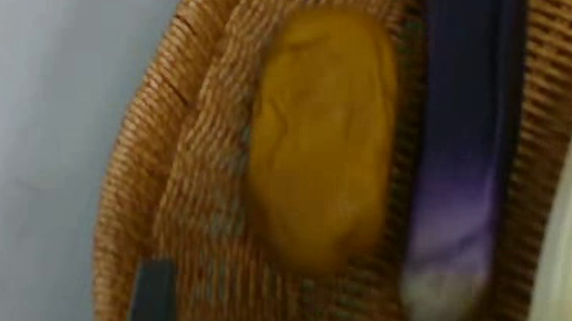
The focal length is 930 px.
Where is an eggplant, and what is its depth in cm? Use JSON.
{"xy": [472, 37], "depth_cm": 32.0}
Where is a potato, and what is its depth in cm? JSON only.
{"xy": [321, 136], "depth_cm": 30.5}
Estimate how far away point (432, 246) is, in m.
0.307
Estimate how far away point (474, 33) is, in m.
0.320
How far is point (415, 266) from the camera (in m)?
0.307
